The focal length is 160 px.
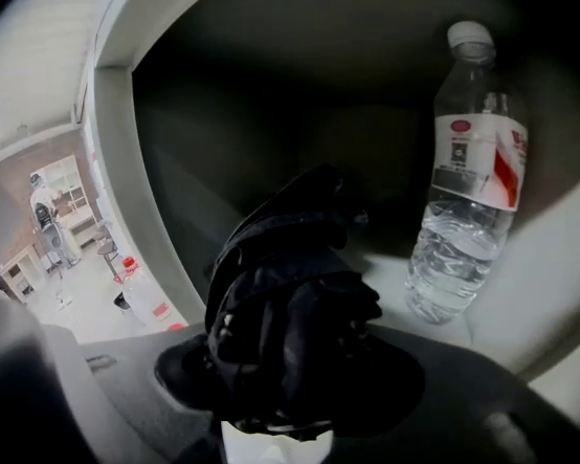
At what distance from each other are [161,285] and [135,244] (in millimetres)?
43

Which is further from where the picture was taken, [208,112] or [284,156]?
[284,156]

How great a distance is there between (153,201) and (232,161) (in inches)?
4.80

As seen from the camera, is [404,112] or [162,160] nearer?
[162,160]

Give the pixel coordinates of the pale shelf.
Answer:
(542, 324)

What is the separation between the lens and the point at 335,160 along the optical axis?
374 mm

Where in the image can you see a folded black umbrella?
[286,313]

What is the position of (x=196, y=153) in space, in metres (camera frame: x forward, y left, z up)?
(0.140, 0.095, 0.082)

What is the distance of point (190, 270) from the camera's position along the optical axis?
0.15 m

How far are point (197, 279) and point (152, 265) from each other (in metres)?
0.07

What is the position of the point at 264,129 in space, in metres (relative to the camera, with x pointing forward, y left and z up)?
(0.243, 0.042, 0.175)

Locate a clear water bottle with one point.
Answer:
(464, 188)

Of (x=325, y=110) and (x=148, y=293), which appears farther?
(x=148, y=293)

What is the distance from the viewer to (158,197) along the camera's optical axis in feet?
0.36

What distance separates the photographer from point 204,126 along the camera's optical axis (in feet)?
0.46

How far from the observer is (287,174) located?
0.35m

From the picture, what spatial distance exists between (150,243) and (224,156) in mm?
132

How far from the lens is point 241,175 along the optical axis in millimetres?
211

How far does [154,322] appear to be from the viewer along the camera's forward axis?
65.2 cm

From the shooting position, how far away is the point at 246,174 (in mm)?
221
